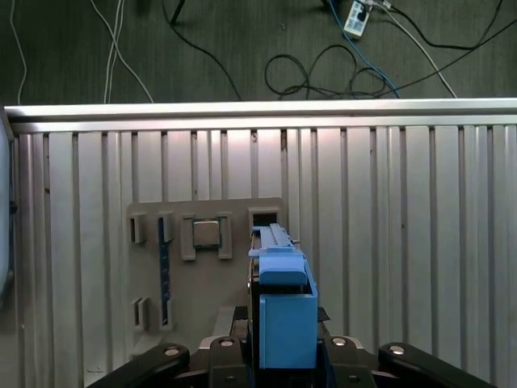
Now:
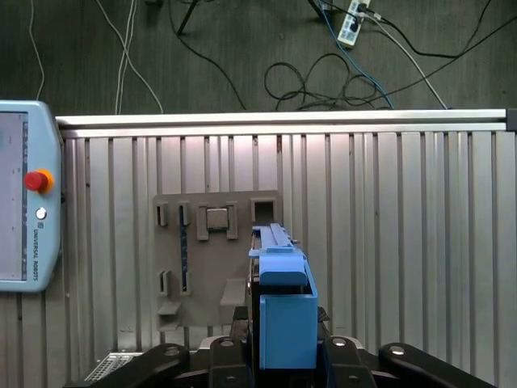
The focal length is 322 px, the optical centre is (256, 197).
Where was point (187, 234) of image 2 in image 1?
[168, 253]
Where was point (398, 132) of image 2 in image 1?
[431, 126]
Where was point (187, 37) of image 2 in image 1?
[181, 27]
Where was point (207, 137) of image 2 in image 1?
[194, 131]
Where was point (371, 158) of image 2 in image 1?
[397, 157]
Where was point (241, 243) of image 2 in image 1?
[237, 263]
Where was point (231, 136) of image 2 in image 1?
[224, 130]
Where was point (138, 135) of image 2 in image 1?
[109, 129]
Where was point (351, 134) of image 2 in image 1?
[373, 128]
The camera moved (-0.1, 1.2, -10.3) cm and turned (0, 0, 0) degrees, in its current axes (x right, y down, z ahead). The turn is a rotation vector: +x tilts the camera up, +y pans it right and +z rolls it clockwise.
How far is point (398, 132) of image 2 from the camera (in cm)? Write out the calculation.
Match in image 1: (431, 126)
Lens distortion: small
With the camera's turn undone = (431, 126) rotated by (0, 0, 0) degrees = (431, 126)
Parallax in x = 431 − 398 = 33 px
Pixels from centre = 431 − 256 = 175 px
Depth = (focal length × move right − pixels from centre × move ahead) / parallax = (322 × (-0.1) − 175 × (-10.3)) / 33 = (-32.2 − (-1802.5)) / 33 = 1770.3 / 33 = 53.6 cm
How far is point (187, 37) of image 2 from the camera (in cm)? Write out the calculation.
Match in image 1: (181, 27)
Lens distortion: small
With the camera's turn undone = (181, 27) rotated by (0, 0, 0) degrees = (181, 27)
Parallax in y = 27 − 37 = -10 px
Pixels from centre = 27 − 197 = -170 px
Depth = (focal length × move down − pixels from centre × move ahead) / parallax = (322 × 1.2 − (-170) × (-10.3)) / (-10) = (386.4 − 1751) / (-10) = -1364.6 / (-10) = 136.5 cm
